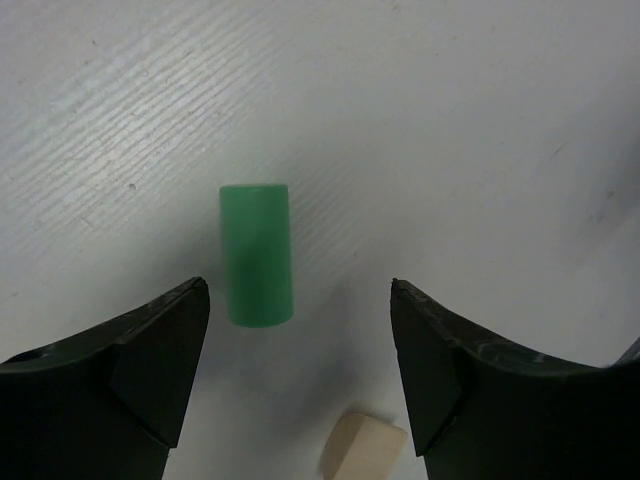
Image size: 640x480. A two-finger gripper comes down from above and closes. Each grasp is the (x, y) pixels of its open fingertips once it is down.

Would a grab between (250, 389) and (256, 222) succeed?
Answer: No

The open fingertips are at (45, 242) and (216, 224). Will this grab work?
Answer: No

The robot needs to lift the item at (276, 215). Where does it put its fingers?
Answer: [[196, 256], [310, 248]]

